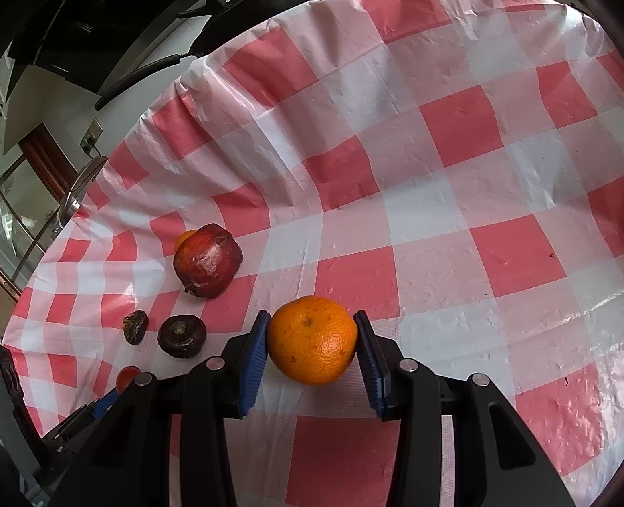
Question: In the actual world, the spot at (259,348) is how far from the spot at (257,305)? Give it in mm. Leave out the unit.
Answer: 93

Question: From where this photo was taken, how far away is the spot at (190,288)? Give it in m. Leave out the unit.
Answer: 0.186

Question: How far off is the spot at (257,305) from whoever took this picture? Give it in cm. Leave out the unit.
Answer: 18.2

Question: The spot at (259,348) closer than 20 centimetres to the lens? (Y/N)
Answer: Y

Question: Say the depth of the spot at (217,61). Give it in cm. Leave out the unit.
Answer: 13.3

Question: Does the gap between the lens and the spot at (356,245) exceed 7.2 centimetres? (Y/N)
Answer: Y

